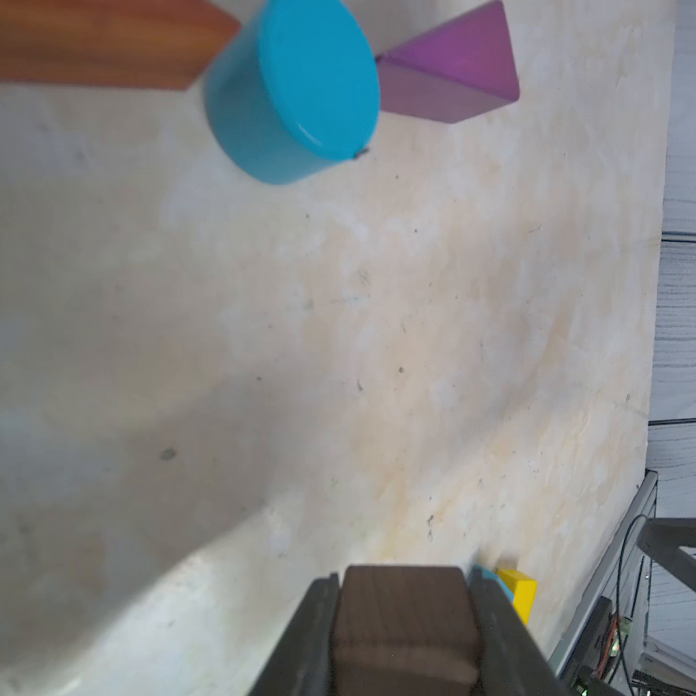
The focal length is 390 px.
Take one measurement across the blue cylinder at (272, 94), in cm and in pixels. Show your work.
Real size: about 3.7 cm
Endpoints: (209, 119), (372, 55)
Apparent size = sqrt((372 - 209)^2 + (119 - 55)^2) = 175 px
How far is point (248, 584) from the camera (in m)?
0.108
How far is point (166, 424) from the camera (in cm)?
8.9
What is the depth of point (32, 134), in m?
0.068
